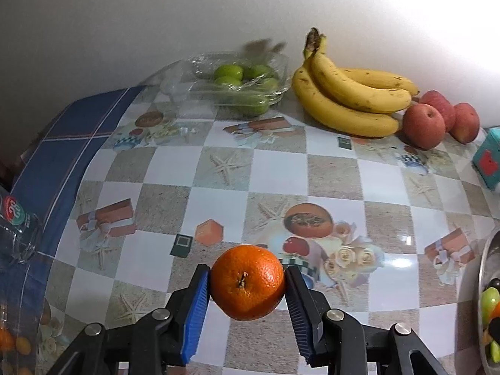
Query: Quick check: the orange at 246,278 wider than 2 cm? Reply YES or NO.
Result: YES
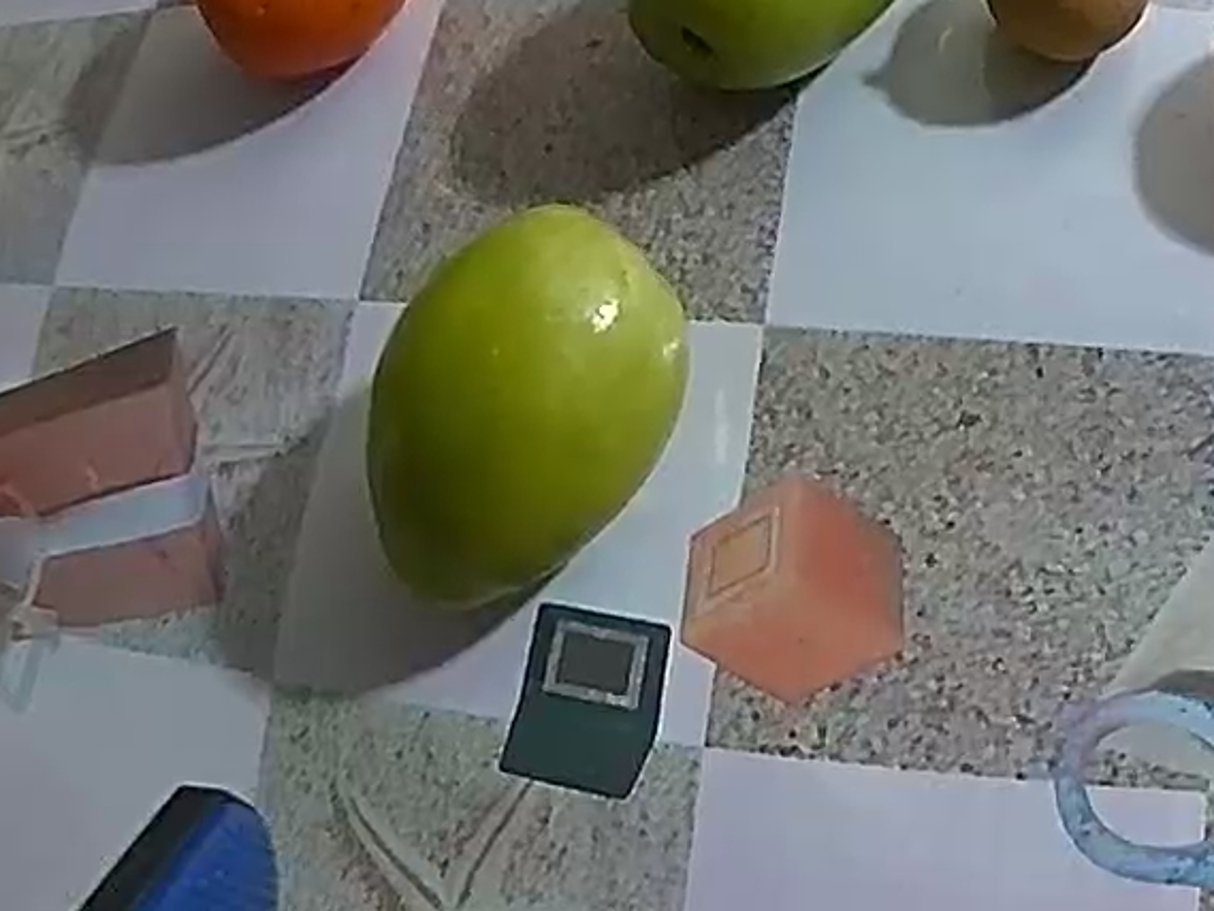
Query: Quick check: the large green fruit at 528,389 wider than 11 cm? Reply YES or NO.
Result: NO
